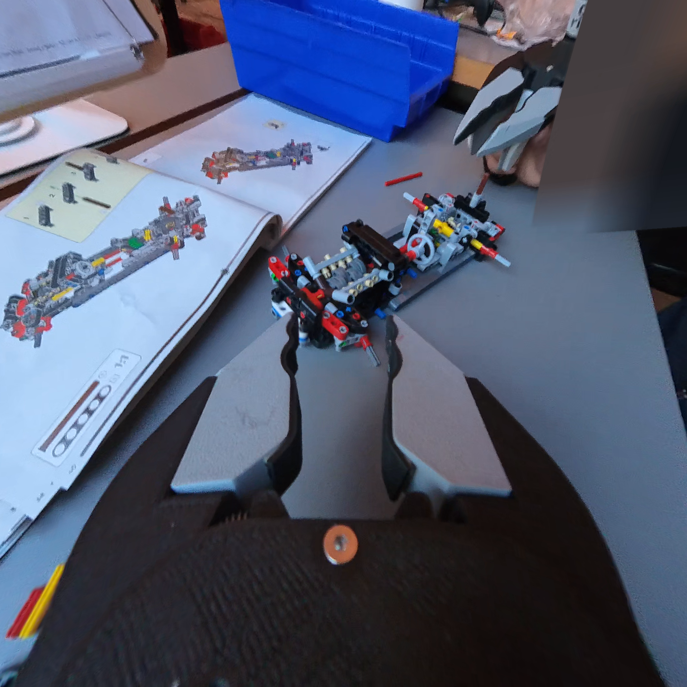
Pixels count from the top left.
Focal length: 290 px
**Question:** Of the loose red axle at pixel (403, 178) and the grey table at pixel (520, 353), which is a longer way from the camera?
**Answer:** It's the loose red axle.

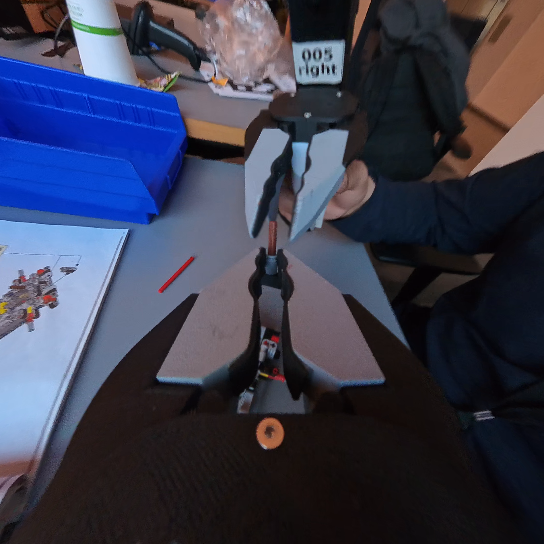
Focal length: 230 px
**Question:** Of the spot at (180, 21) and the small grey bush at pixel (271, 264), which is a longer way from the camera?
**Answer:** It's the spot at (180, 21).

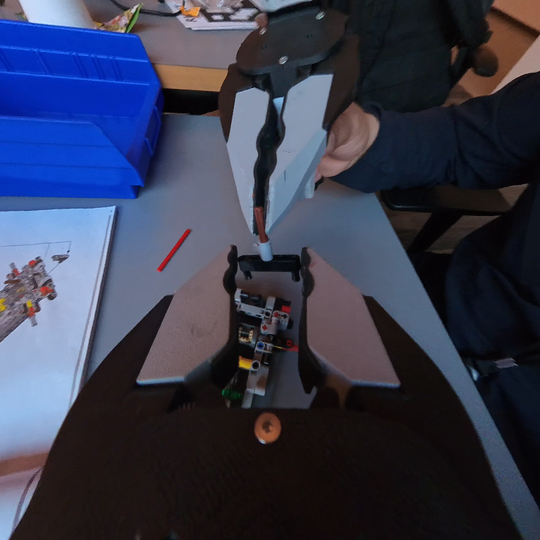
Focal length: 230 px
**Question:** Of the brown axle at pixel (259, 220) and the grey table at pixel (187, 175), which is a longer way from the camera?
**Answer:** It's the grey table.

